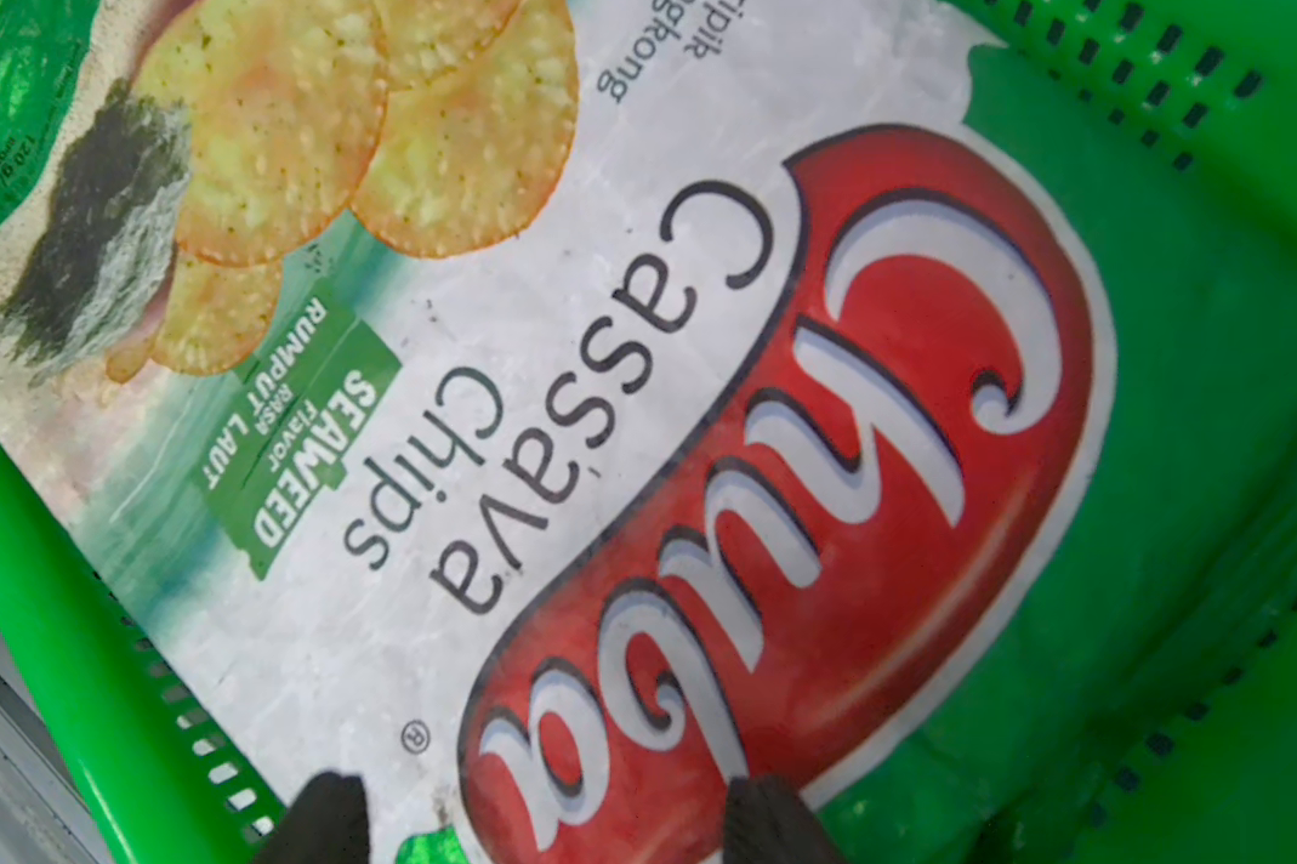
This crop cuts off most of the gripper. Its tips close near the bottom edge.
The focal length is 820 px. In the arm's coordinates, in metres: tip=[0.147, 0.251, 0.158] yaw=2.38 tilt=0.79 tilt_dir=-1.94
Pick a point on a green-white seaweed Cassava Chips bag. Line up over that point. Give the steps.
Green-white seaweed Cassava Chips bag: at (636, 390)
Spot straight below the gripper: (631, 752)
Offset right in the image ≈ 0.004 m
Offset up in the image ≈ 0.056 m
Image right, in the arm's axes = (cos(yaw), sin(yaw)) = (cos(2.38), sin(2.38)) = (-0.724, 0.690)
Image up, in the arm's axes = (-sin(yaw), cos(yaw)) = (-0.690, -0.724)
Move = offset right × image right + offset up × image up = 0.004 × (-0.724, 0.690) + 0.056 × (-0.690, -0.724) = (-0.042, -0.038) m
Target = tip + move = (0.147, 0.251) + (-0.042, -0.038) = (0.105, 0.213) m
Length of the move = √((-0.042)² + (-0.038)²) = 0.057 m
Lined up to begin with (within 0.02 m)? 0.057 ≥ 0.02, so no
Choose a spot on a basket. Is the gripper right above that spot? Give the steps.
Basket: at (1283, 51)
Spot straight below the gripper: (631, 752)
Offset right in the image ≈ 0.112 m
Offset up in the image ≈ 0.108 m
Image right, in the arm's axes = (cos(yaw), sin(yaw)) = (cos(2.38), sin(2.38)) = (-0.724, 0.690)
Image up, in the arm's axes = (-sin(yaw), cos(yaw)) = (-0.690, -0.724)
Move = offset right × image right + offset up × image up = 0.112 × (-0.724, 0.690) + 0.108 × (-0.690, -0.724) = (-0.156, -0.001) m
Target = tip + move = (0.147, 0.251) + (-0.156, -0.001) = (-0.009, 0.250) m
Length of the move = √((-0.156)² + (-0.001)²) = 0.156 m
Lined up (within 0.02 m)? 0.156 ≥ 0.02, so no
